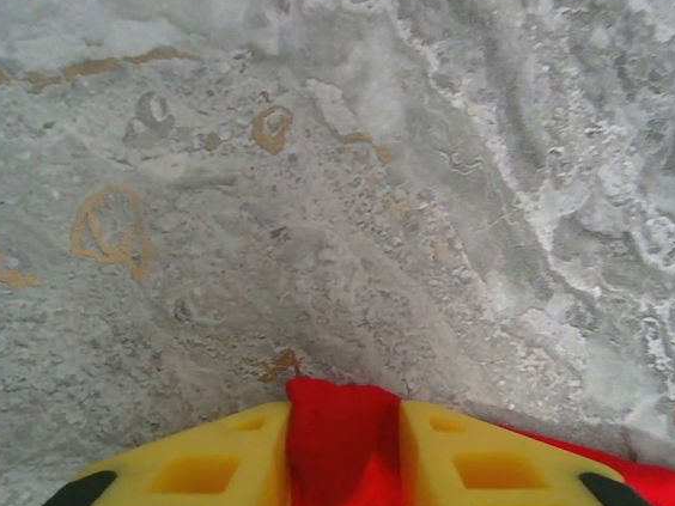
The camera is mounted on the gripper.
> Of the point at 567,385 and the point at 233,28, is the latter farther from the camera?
No
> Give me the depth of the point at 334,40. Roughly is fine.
89 millimeters
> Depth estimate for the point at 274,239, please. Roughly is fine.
90 millimeters
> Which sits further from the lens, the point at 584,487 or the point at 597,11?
The point at 597,11
